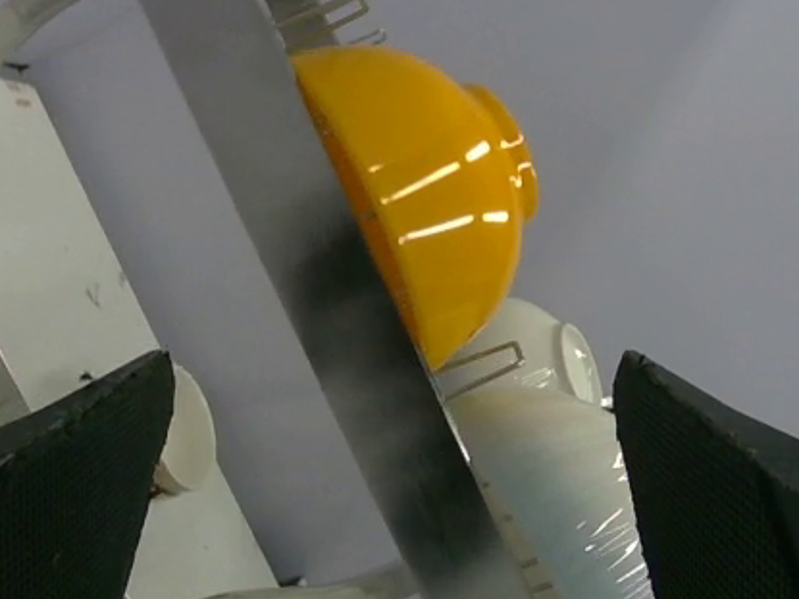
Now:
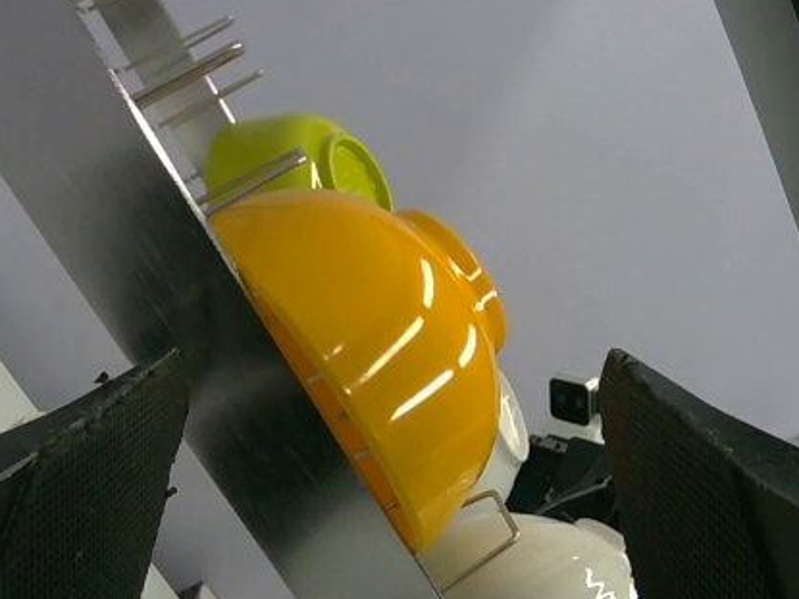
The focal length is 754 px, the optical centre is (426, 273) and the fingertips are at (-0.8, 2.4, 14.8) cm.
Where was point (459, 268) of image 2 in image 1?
[504, 141]
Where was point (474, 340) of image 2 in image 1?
[507, 212]
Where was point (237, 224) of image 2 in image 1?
[316, 57]
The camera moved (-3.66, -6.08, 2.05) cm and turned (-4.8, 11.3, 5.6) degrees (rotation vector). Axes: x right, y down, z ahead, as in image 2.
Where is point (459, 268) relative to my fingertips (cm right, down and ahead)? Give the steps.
In image 1: (504, 141)
Lens distortion: small
Without the rotation = (504, 141) rotated by (4.8, -11.3, -5.6) degrees = (338, 75)
Parallax in y = 75 − 268 = -193 px
Pixels from centre = 75 − 273 = -198 px
Depth = (focal length × move down − pixels from centre × move ahead) ÷ parallax = (754 × (-6.08) − (-198) × 2.05) ÷ (-193) = (-4584.32 − (-405.9)) ÷ (-193) = -4178.42 ÷ (-193) = 21.6 cm
Right of the camera = (x − centre x) × depth ÷ focal length = (459 − 426) × 21.6 ÷ 754 = 0.9 cm
Down from the camera = (y − centre y) × depth ÷ focal length = (268 − 273) × 21.6 ÷ 754 = -0.1 cm
From the fingertips = (right, down, depth) − fingertips = (0.9, -0.1, 21.6) − (-0.8, 2.4, 14.8) = (1.7, -2.5, 6.8) cm
Between the fingers? no
